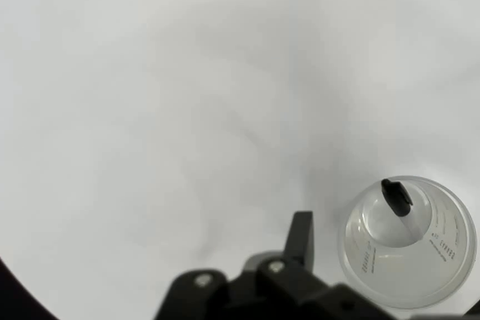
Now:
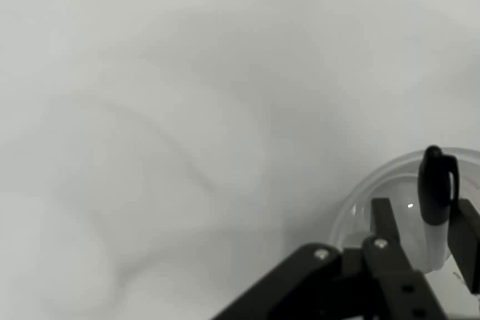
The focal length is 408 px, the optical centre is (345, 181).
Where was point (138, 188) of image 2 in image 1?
[211, 216]
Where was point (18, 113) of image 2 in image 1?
[125, 179]
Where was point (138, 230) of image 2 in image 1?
[215, 243]
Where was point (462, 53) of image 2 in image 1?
[413, 88]
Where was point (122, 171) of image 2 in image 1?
[198, 206]
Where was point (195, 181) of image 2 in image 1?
[247, 205]
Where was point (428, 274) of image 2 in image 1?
[413, 243]
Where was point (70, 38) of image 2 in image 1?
[149, 124]
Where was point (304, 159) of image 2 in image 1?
[317, 178]
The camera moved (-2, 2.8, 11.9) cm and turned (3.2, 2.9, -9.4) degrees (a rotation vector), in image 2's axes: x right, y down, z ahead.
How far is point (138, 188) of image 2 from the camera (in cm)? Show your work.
Match in image 1: (211, 216)
Lens distortion: small
With the camera's turn undone = (211, 216) rotated by (-3.2, -2.9, 9.4) degrees = (181, 215)
Shift in x = 181 - 138 = 43 px
Pixels from centre = 181 - 345 = -164 px
Depth = (focal length · move right - pixels from centre · move ahead) / shift = (408 · (-2) - (-164) · 11.9) / 43 = (-816 - (-1951.6)) / 43 = 1135.6 / 43 = 26.4 cm
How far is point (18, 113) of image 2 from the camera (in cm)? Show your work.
Match in image 1: (125, 179)
Lens distortion: small
With the camera's turn undone = (125, 179) rotated by (-3.2, -2.9, 9.4) degrees = (99, 163)
Shift in x = 99 - 18 = 81 px
Pixels from centre = 99 - 345 = -246 px
Depth = (focal length · move right - pixels from centre · move ahead) / shift = (408 · (-2) - (-246) · 11.9) / 81 = (-816 - (-2927.4)) / 81 = 2111.4 / 81 = 26.1 cm
